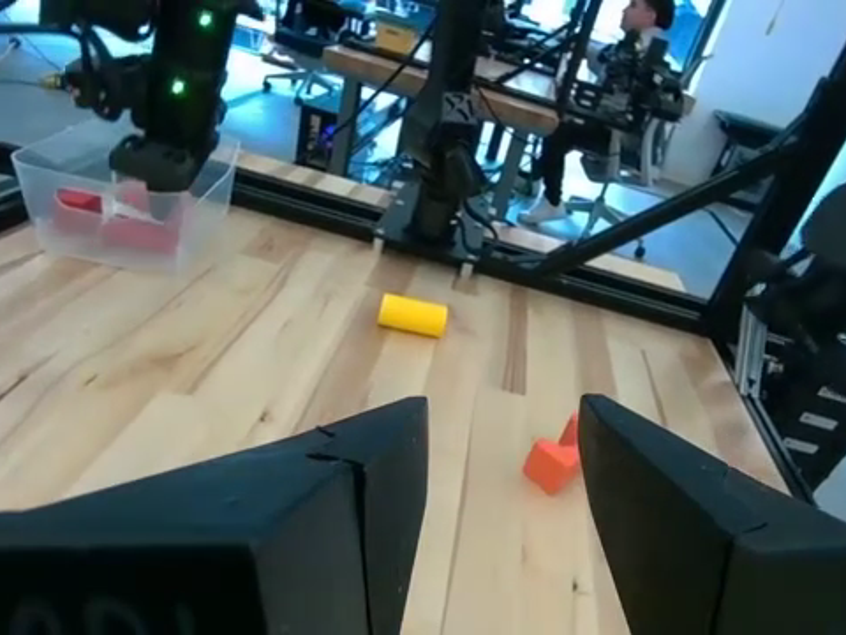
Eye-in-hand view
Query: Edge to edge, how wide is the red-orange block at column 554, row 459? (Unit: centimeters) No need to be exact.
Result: Something like 3 centimeters.
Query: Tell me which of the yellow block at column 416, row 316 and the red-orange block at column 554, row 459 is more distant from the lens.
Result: The yellow block, it's more distant.
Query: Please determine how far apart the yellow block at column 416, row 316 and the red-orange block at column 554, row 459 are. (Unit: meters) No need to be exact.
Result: Estimated: 0.19 meters.
